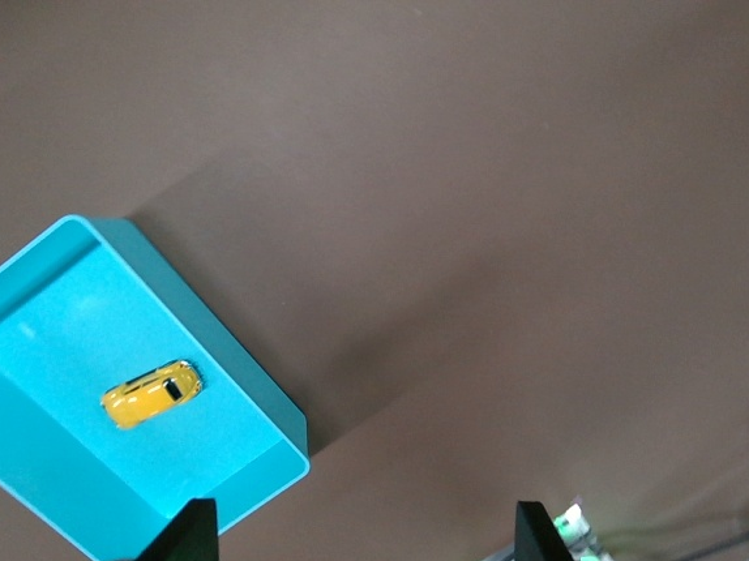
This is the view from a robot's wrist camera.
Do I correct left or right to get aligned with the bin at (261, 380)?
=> Easy: left.
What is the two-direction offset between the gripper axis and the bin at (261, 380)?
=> Move 141 mm left and 38 mm down.
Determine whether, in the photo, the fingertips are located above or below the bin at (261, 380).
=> In the photo, the fingertips are below the bin at (261, 380).
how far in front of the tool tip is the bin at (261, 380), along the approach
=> 380 mm forward.
